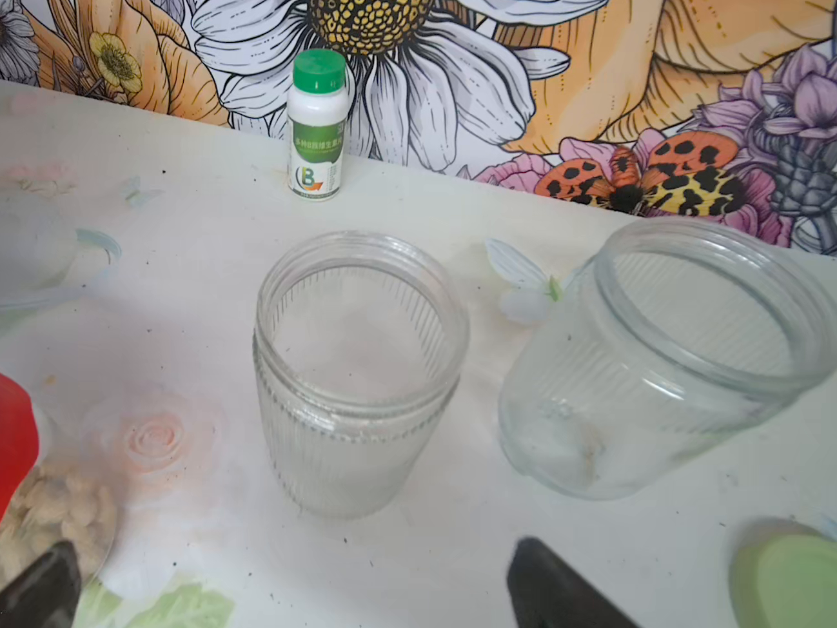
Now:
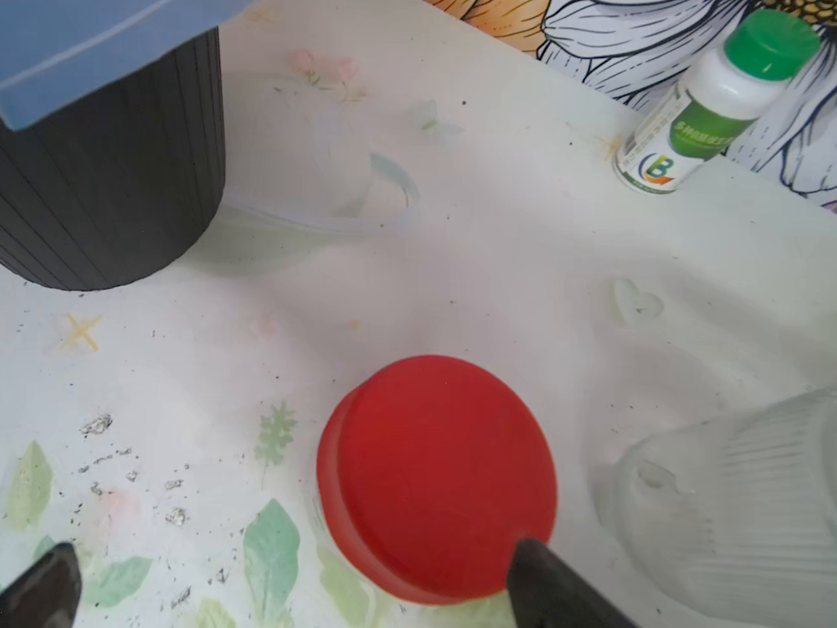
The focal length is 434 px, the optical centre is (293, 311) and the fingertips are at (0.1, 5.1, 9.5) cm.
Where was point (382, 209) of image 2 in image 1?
[85, 272]
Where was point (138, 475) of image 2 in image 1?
out of view
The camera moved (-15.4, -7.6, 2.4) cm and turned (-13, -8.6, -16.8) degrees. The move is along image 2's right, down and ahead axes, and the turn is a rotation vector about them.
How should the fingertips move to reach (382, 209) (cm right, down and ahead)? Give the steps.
In image 1: (85, 272)
Lens distortion: small
Without the rotation = (85, 272) rotated by (13, 8.6, 16.8) degrees = (184, 125)
Shift in x = 184 - 382 = -198 px
Pixels from centre = 184 - 293 = -109 px
Depth = (focal length * move right - pixels from centre * move ahead) / shift = (434 * (-15.4) - (-109) * 2.4) / (-198) = (-6683.6 - (-261.6)) / (-198) = -6422 / (-198) = 32.4 cm
Right of the camera: about 6.7 cm
Down from the camera: about -7.2 cm
From the fingertips = (right, down, depth) - fingertips = (6.7, -7.2, 32.4) - (0.1, 5.1, 9.5) = (6.6, -12.3, 22.9) cm
Between the fingers? no
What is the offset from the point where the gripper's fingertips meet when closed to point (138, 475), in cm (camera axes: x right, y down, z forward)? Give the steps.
In image 1: out of view, so can't triangulate
Estimated depth: about 24.7 cm
Right of the camera: about -8.9 cm
Down from the camera: about 8.7 cm
From the fingertips = (right, down, depth) - fingertips = (-8.9, 8.7, 24.7) - (0.1, 5.1, 9.5) = (-9.0, 3.6, 15.2) cm
Between the fingers? no
